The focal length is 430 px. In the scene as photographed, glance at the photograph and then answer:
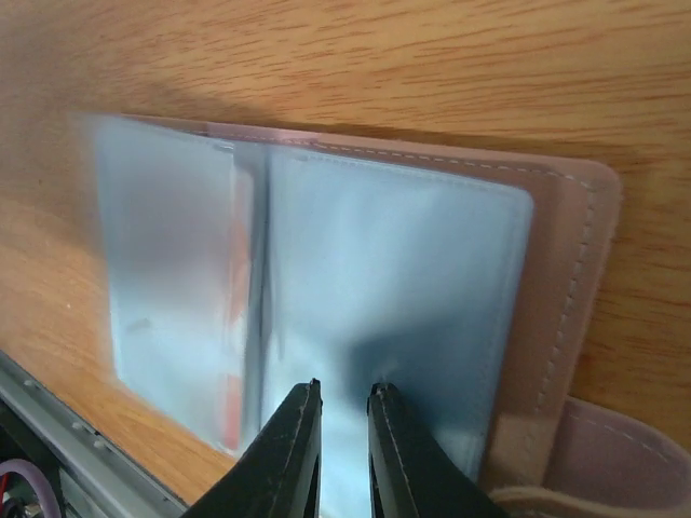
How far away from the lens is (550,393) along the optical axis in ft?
0.254

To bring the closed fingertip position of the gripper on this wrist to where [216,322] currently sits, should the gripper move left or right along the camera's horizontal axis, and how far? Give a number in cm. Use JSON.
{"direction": "left", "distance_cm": 3.7}

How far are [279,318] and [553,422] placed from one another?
0.219ft

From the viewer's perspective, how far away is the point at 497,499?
0.087 m

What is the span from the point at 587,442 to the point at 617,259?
3.4cm

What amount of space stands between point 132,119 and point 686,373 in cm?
16.1

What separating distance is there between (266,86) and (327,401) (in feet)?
0.264

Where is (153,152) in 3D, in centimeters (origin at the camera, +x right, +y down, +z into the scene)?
(-5.7, -3.1, 12.9)

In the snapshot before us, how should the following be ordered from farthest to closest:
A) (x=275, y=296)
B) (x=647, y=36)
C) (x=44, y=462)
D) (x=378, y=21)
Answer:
(x=44, y=462) → (x=275, y=296) → (x=378, y=21) → (x=647, y=36)

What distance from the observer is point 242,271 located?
0.372 feet

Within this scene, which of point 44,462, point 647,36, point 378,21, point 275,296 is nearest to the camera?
point 647,36

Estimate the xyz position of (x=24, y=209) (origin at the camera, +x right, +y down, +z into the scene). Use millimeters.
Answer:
(-168, -24, 222)

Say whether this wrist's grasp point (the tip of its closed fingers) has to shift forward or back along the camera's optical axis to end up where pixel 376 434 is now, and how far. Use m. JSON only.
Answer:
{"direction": "back", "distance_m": 0.017}

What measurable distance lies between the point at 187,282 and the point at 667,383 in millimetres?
117

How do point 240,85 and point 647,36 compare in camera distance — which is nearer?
point 647,36

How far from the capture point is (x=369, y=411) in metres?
0.090

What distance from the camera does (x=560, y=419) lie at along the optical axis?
77 millimetres

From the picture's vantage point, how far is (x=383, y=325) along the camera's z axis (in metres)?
0.092

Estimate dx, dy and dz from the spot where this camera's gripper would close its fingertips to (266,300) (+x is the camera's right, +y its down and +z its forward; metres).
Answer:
(-0.021, -0.022, 0.018)

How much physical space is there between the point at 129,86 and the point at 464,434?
146mm

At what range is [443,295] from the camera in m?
0.083

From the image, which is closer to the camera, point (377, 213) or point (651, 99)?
point (651, 99)

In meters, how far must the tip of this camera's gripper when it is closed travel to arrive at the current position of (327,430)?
0.018

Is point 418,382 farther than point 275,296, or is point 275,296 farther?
point 275,296

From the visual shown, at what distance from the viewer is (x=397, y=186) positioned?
8.4cm

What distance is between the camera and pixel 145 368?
0.154m

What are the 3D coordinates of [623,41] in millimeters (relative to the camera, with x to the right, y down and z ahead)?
(42, -32, 62)
